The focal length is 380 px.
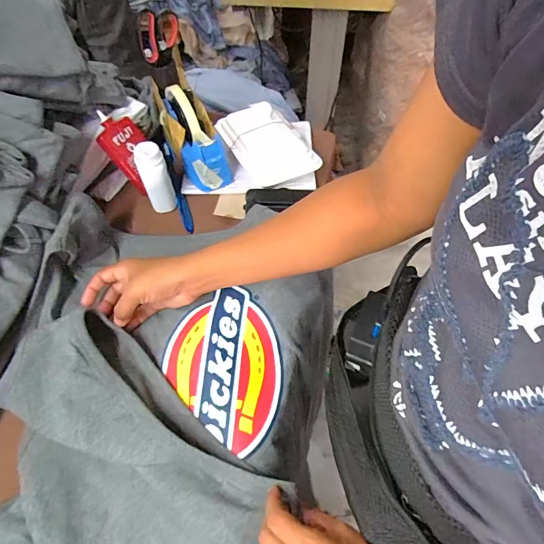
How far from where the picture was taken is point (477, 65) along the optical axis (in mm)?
209

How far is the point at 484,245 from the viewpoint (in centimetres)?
19.1

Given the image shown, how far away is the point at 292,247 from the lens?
397mm

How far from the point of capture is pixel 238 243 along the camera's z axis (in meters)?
0.410

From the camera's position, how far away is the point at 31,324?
43.4 cm

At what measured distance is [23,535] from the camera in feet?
1.111

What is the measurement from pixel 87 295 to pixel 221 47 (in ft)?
4.987

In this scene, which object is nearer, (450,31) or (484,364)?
(484,364)

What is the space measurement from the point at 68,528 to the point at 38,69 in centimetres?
48.1

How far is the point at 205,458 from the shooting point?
0.366 meters

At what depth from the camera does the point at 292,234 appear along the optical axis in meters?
0.395

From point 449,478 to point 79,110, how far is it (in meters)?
0.578

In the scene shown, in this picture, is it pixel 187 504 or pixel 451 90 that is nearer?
pixel 451 90

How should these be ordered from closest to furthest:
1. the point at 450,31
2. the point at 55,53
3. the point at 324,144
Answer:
the point at 450,31 → the point at 55,53 → the point at 324,144

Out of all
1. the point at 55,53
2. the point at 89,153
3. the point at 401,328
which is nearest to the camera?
the point at 401,328

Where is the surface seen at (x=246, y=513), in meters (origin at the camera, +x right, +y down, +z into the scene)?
(-0.024, 0.225, 0.356)

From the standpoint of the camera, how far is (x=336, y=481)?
3.034ft

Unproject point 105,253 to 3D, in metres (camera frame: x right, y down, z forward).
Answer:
(-0.220, -0.024, 0.506)

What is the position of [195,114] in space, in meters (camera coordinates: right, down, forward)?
(-0.108, -0.223, 0.543)

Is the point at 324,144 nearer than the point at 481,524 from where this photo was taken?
No

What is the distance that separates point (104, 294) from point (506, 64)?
0.436 meters

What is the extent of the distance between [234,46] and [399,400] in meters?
1.736

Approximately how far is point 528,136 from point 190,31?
1661 mm
